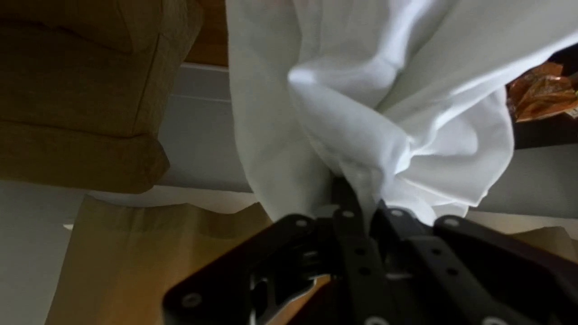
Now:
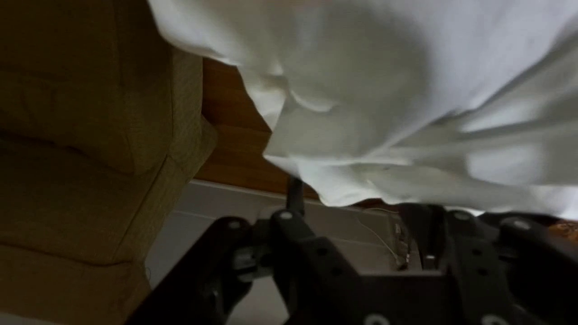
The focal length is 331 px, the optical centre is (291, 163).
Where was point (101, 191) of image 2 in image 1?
[105, 71]
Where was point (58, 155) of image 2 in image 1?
[51, 37]
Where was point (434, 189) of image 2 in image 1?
moved
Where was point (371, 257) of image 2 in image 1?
hidden
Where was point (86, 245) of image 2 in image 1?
[105, 121]
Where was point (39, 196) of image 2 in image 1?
[48, 78]
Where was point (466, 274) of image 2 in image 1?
on the gripper
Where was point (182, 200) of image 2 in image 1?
[176, 83]
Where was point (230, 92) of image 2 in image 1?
out of view
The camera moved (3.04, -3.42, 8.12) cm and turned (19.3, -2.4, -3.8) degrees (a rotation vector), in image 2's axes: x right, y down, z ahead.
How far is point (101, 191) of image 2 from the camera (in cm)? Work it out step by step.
In image 1: (105, 71)
Lens distortion: small
Without the rotation = (105, 71) rotated by (-19.3, 2.4, 3.8) degrees = (132, 175)
Shift in x = 132 − 101 = 31 px
Pixels from centre = 132 − 291 = -159 px
Depth = (focal length × move right − pixels from centre × move ahead) ÷ shift = (331 × 3.04 − (-159) × 8.12) ÷ 31 = (1006.24 − (-1291.08)) ÷ 31 = 2297.32 ÷ 31 = 74.1 cm
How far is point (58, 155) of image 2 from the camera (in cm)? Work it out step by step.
In image 1: (51, 37)
Lens distortion: small
Without the rotation = (51, 37) rotated by (-19.3, 2.4, 3.8) degrees = (92, 142)
Shift in x = 92 − 58 = 34 px
Pixels from centre = 92 − 291 = -199 px
Depth = (focal length × move right − pixels from centre × move ahead) ÷ shift = (331 × 3.04 − (-199) × 8.12) ÷ 34 = (1006.24 − (-1615.88)) ÷ 34 = 2622.12 ÷ 34 = 77.1 cm
